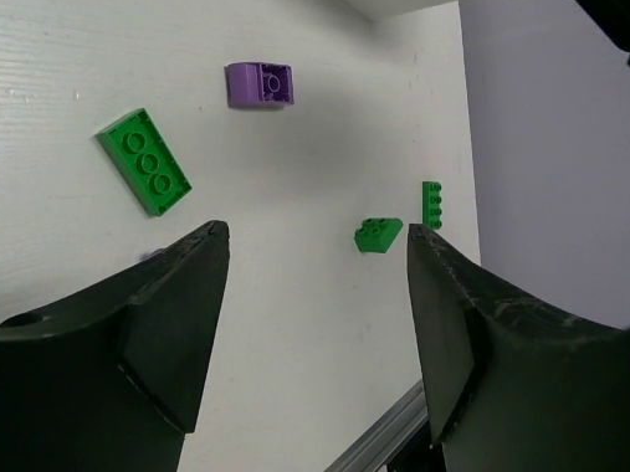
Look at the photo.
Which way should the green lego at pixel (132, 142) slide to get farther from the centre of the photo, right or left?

Left

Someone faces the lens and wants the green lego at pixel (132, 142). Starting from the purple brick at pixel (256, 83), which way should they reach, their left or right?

Right

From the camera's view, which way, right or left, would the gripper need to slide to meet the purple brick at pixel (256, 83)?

Left

